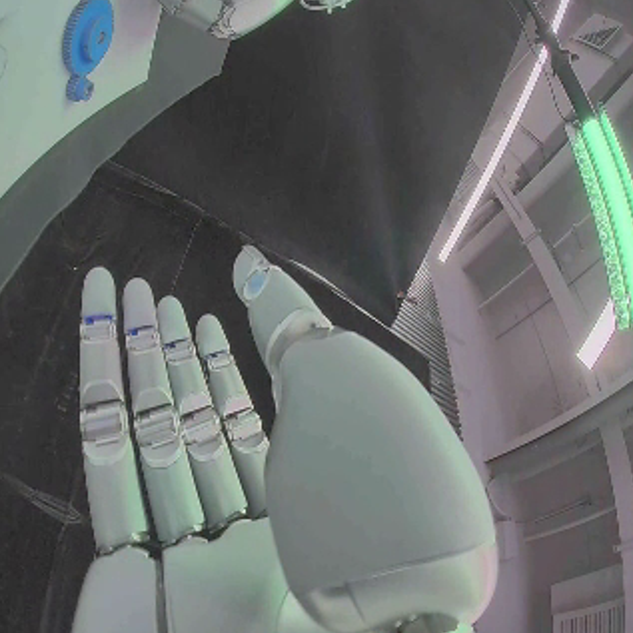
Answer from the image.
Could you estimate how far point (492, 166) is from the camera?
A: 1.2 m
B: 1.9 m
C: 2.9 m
B
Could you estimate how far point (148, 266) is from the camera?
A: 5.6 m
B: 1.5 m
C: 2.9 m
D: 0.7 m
D
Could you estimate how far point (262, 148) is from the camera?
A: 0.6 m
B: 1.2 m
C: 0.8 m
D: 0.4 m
C
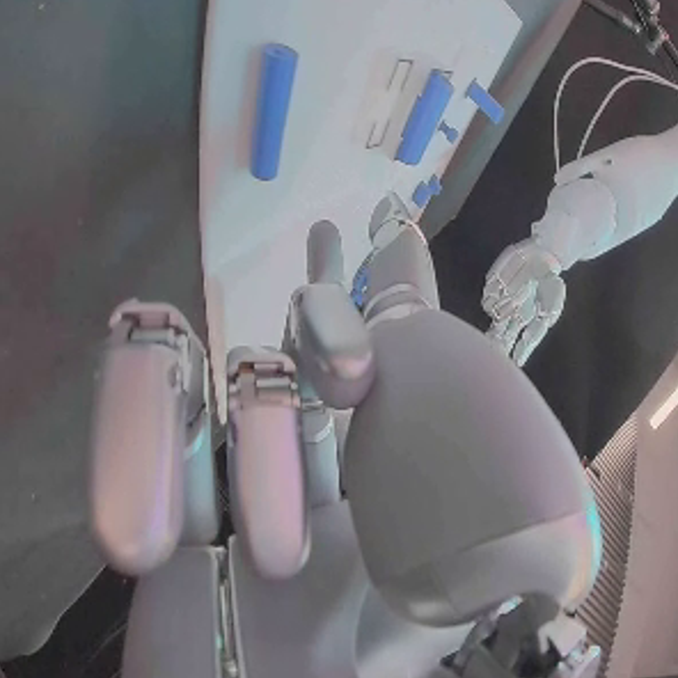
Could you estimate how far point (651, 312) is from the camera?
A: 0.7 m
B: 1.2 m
A
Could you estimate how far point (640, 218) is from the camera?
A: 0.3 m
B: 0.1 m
A
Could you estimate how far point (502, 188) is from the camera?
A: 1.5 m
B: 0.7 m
B
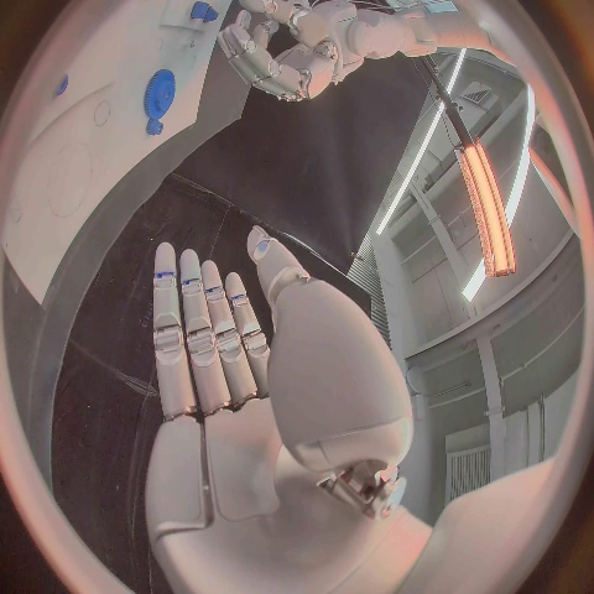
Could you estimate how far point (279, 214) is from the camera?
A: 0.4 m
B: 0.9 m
B
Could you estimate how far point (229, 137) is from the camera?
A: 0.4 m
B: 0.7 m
B
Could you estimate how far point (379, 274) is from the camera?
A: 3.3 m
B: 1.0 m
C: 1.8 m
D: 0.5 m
C
